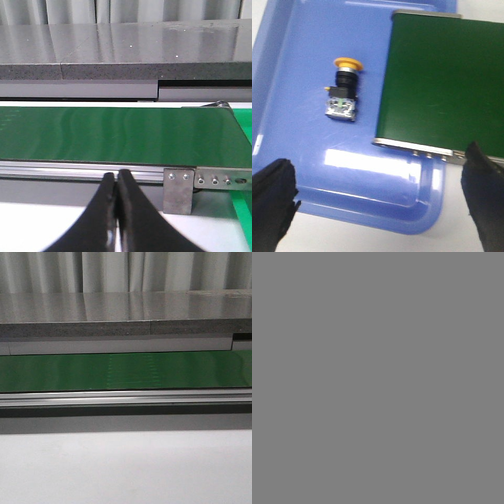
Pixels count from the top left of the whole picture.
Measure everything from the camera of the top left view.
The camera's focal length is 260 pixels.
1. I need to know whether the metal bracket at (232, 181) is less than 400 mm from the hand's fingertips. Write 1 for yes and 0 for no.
1
